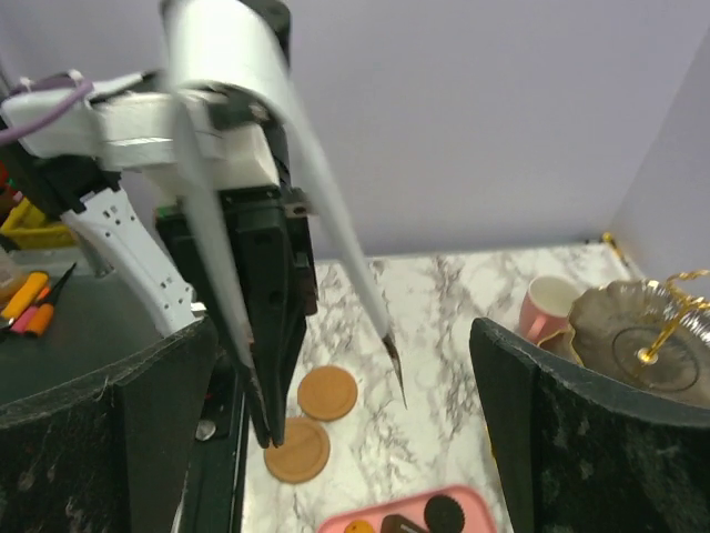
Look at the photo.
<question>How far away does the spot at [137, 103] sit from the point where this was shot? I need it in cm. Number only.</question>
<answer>15.6</answer>
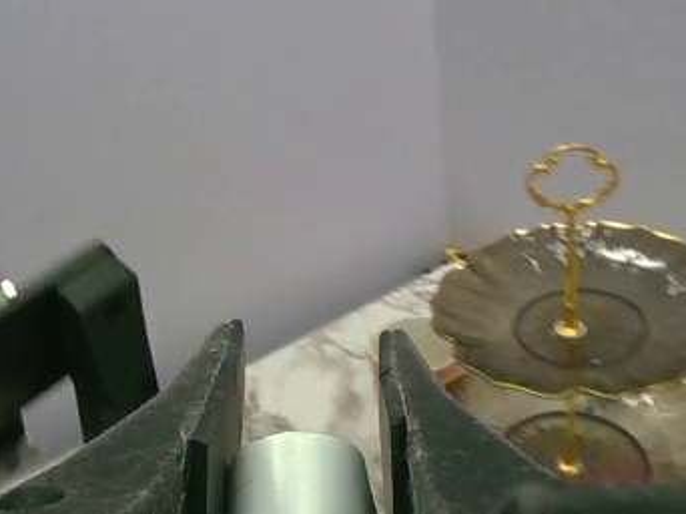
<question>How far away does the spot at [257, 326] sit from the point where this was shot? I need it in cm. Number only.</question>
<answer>90.9</answer>
